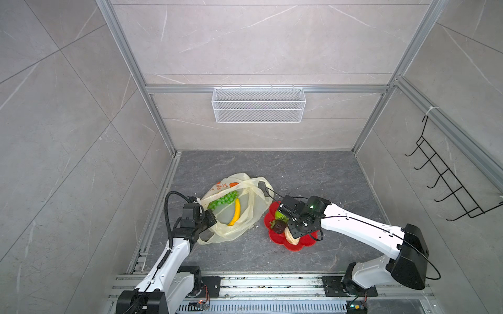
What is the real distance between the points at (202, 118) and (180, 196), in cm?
51.3
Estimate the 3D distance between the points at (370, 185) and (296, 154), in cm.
46.6
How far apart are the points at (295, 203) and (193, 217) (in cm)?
35.7
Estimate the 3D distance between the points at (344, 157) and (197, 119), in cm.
92.3
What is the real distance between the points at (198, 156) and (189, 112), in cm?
27.8
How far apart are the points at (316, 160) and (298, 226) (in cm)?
62.5
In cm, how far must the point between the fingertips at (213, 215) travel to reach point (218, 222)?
4.4
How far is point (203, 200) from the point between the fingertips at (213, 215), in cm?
7.9
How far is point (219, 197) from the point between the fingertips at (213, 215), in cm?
8.5
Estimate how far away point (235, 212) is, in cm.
93.1
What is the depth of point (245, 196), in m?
1.005
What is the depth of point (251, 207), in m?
0.908
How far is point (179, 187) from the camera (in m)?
1.059
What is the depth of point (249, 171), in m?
1.126
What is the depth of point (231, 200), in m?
0.961
